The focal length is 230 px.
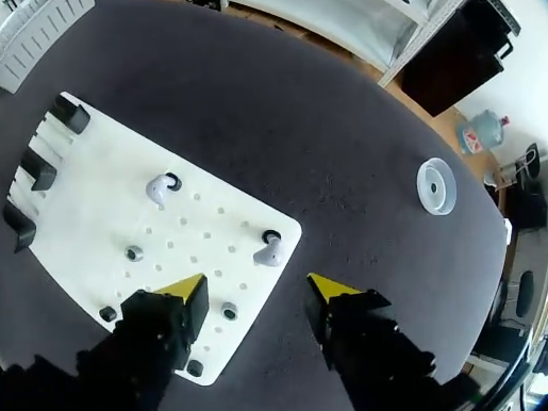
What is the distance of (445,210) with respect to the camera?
0.643 ft

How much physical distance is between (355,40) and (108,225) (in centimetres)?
141.5

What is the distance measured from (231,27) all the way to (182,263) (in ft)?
0.819

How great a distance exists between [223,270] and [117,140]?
14.0 centimetres

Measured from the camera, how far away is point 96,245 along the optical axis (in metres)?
0.137

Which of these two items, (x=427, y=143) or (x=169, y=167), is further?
(x=427, y=143)

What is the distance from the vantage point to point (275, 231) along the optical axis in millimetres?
154

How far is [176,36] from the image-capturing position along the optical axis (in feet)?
0.596

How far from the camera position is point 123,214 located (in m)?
0.145

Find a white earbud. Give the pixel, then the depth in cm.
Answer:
[269,256], 12.6 cm

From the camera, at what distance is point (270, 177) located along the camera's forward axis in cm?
17.6

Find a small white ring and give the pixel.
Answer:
(433, 184)

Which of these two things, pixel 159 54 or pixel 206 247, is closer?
pixel 206 247

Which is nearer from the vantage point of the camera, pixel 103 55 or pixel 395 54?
pixel 103 55

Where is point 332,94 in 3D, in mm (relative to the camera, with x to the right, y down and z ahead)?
(59, -109, 198)

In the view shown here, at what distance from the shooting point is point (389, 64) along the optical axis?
0.992 m

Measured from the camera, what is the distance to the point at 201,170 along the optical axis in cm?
16.1

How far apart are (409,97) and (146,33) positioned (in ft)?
5.094

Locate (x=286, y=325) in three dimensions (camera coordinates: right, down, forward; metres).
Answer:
(0.011, 0.096, 0.161)
